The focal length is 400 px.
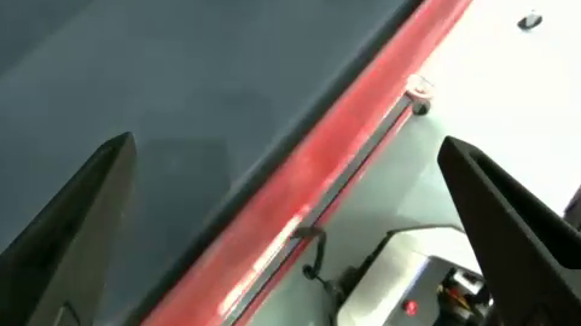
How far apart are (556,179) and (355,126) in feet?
4.031

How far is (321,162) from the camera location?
22.0cm

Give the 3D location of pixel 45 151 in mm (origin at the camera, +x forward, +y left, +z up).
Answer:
(195, 127, 6)

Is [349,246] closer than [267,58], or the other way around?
[267,58]

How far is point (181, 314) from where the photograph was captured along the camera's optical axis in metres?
0.178

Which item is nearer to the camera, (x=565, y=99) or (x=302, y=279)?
(x=302, y=279)

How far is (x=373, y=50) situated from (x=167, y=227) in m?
0.153

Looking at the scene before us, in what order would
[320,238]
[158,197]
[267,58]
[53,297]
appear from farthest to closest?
[320,238], [267,58], [158,197], [53,297]

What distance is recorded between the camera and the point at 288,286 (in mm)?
1061

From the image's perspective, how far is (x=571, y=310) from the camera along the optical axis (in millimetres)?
78

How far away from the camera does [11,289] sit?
6.9cm

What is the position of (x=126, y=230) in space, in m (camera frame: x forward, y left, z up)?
(0.183, 0.079, -0.032)

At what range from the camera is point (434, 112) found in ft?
4.316

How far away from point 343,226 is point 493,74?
2.312ft

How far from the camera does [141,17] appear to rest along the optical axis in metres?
0.227

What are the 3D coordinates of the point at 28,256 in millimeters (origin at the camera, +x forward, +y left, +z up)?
(76, 54, -19)

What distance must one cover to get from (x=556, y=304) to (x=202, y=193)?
0.147m

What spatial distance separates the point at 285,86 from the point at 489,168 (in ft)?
0.415

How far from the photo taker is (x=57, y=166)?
19.2cm

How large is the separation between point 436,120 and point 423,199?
0.283 meters

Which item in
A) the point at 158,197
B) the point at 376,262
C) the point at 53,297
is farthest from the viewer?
the point at 376,262

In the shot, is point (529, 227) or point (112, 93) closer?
point (529, 227)

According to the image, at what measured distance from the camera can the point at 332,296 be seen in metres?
0.964
